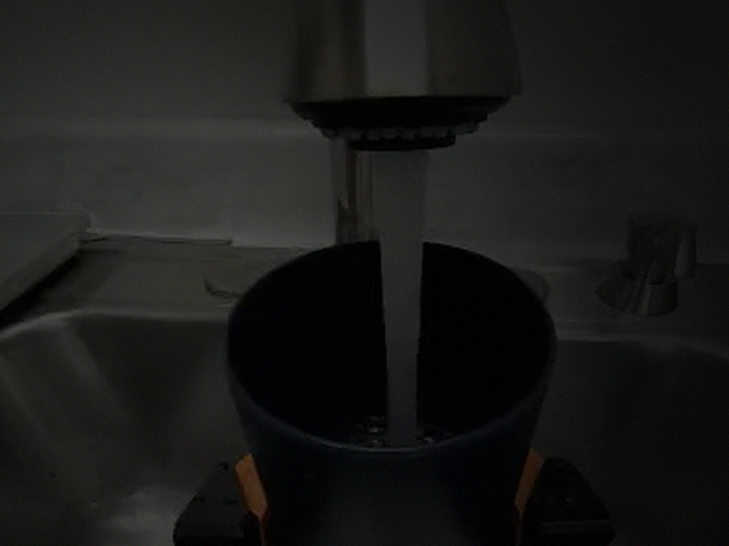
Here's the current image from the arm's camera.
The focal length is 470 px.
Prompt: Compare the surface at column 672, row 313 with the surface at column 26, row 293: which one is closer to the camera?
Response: the surface at column 672, row 313

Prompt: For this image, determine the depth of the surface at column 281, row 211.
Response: approximately 43.3 cm

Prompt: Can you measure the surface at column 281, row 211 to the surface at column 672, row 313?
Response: approximately 31.9 cm

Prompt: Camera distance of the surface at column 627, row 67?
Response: approximately 36.9 cm

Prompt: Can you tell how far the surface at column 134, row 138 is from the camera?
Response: approximately 42.9 cm

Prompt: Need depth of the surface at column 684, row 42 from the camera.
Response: approximately 35.6 cm

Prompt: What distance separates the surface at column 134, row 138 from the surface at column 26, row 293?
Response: approximately 15.4 cm

